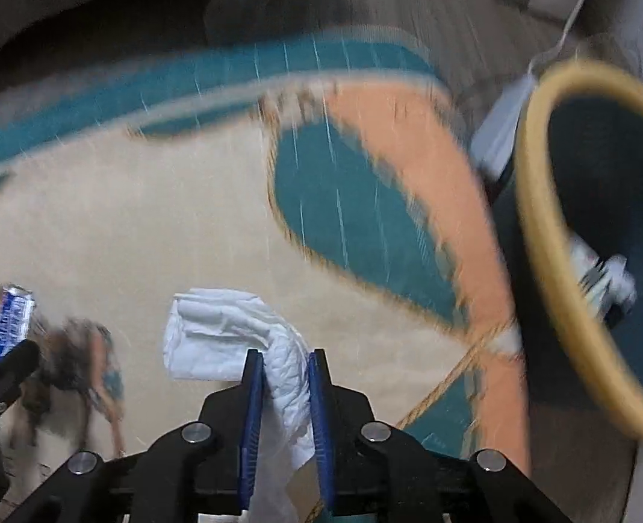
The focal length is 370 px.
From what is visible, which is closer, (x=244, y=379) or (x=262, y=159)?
(x=244, y=379)

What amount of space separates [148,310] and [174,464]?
0.126 m

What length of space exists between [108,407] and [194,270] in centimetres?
8.6

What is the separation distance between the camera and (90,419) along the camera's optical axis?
0.502ft

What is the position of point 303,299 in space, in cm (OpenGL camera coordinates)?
(-0.8, -1.7, -16.9)

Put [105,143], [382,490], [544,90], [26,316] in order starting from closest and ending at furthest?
[382,490] → [26,316] → [544,90] → [105,143]

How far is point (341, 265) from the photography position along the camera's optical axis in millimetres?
172

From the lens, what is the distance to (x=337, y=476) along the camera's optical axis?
0.220ft

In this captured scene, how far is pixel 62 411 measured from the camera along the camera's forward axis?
15.4 cm

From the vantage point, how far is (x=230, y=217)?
0.185 m

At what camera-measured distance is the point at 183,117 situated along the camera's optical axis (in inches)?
7.96

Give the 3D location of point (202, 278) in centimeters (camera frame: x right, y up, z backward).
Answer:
(-5.8, -0.8, -17.6)

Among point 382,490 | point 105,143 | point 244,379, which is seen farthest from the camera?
point 105,143

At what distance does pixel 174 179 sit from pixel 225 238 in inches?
1.96

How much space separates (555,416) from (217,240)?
429 mm

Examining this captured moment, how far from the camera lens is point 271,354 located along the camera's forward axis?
0.122 metres

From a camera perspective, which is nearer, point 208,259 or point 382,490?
point 382,490

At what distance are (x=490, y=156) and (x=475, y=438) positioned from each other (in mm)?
345

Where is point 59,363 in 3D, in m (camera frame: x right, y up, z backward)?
(-0.145, -0.056, -0.163)

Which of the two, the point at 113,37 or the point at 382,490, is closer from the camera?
the point at 382,490

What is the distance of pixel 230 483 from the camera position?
6.3 cm

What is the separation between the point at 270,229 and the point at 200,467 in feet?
0.424

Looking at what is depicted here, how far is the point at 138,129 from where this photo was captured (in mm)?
202
